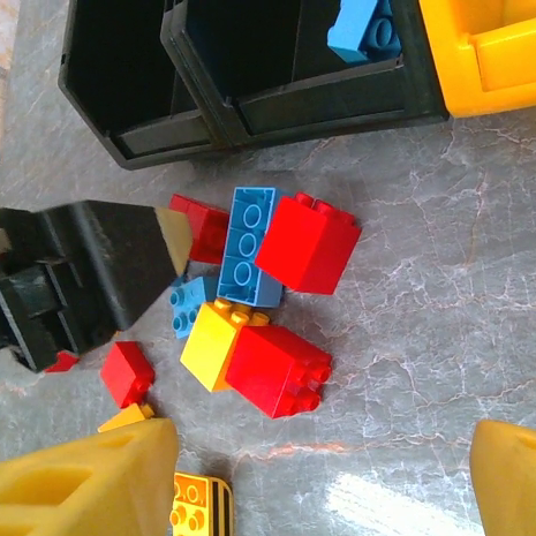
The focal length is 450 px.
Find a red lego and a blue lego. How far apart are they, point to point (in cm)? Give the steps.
Red lego: pixel (279, 371), depth ≈ 21.3 cm
Blue lego: pixel (243, 282), depth ≈ 25.0 cm
Offset in the image plane ≈ 4.7 cm
Depth offset = 25.0 − 21.3 = 3.7 cm
Distance = √(offset in the image plane² + depth offset²) = √(4.7² + 3.7²) = 6.0 cm
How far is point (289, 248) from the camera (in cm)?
21.8
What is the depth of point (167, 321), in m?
0.320
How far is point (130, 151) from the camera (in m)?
0.308
